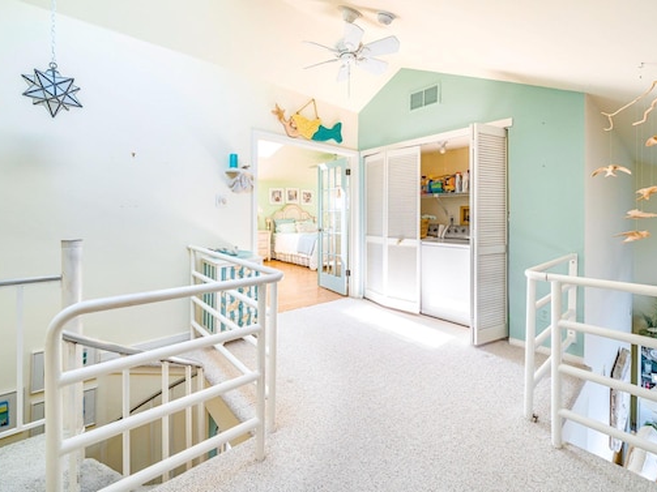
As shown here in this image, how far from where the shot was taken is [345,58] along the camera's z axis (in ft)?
9.21

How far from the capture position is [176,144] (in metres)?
2.90

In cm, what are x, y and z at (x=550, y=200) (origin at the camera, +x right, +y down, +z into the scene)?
(195, -40, 294)

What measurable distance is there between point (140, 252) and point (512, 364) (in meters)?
3.20

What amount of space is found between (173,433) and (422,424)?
2137mm

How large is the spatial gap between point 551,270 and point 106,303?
3.32m

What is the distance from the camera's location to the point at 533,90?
2.99 metres

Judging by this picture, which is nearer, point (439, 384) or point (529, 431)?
point (529, 431)

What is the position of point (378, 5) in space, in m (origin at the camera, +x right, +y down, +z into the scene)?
(0.34, -1.67, 2.29)

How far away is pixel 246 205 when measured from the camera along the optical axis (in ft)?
11.1

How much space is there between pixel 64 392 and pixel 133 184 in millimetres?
1816

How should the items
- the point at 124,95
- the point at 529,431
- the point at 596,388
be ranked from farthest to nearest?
the point at 596,388
the point at 124,95
the point at 529,431

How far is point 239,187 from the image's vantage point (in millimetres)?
3270

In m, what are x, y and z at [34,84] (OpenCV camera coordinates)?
(-2.06, -1.14, 2.22)

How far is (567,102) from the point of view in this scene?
279 centimetres

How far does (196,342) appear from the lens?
1262 mm

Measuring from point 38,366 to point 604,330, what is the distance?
134 inches

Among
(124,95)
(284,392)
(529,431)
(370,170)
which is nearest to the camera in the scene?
(529,431)

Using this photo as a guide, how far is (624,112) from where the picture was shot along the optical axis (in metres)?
2.99

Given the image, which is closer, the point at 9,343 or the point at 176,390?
the point at 9,343

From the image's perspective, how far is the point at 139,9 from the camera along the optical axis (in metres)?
2.48

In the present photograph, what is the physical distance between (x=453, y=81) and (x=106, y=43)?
128 inches
